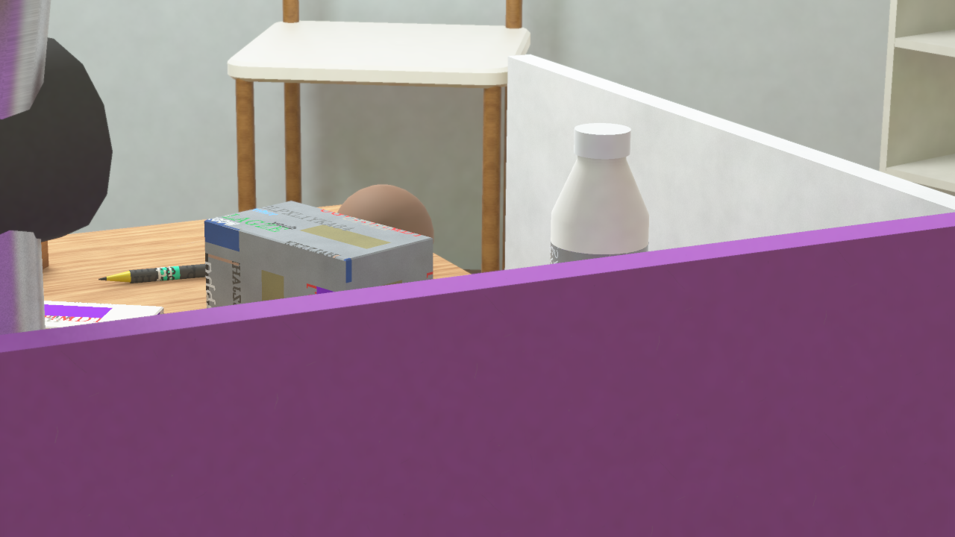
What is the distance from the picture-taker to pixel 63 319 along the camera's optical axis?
1117 mm

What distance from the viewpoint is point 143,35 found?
360.0cm

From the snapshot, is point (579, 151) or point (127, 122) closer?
point (579, 151)

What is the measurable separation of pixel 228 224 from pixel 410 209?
15.1 cm

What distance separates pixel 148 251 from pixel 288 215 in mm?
225

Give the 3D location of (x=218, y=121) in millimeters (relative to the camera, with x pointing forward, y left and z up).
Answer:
(3629, 464, 263)

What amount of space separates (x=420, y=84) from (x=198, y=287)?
5.751 ft

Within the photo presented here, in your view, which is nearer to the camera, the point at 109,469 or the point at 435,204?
the point at 109,469

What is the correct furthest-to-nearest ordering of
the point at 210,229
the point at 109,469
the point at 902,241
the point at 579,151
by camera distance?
the point at 210,229 → the point at 579,151 → the point at 902,241 → the point at 109,469

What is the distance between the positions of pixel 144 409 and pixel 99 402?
1.7 cm

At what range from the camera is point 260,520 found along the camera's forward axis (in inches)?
30.44

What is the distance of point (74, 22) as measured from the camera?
3.61m

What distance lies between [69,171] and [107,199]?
288.6cm

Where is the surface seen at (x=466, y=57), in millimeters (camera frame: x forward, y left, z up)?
(3122, 17, 325)

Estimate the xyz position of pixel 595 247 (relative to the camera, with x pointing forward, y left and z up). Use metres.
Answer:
(1.064, -0.062, 0.011)

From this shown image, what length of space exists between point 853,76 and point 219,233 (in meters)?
2.46

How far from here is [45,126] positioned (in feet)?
2.75

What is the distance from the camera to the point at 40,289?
2.868 feet

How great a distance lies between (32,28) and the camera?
0.82 m

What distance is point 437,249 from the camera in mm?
3653

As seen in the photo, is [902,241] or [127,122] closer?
[902,241]

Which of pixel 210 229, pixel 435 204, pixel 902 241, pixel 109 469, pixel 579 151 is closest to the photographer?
pixel 109 469

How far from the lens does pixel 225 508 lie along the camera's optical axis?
2.511ft
